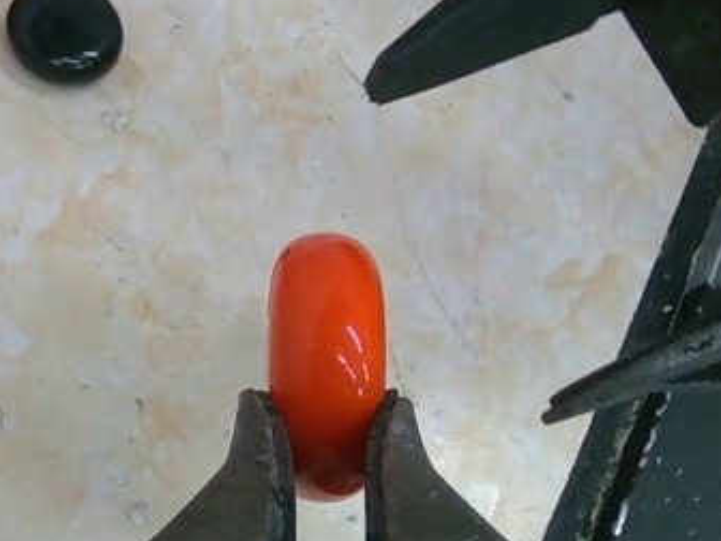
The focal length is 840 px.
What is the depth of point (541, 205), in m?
0.437
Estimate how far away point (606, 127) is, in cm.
46.6
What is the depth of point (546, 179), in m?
0.442
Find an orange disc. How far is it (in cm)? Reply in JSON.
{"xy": [327, 308], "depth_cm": 13.6}
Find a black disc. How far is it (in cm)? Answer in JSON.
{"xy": [63, 24], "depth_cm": 35.7}
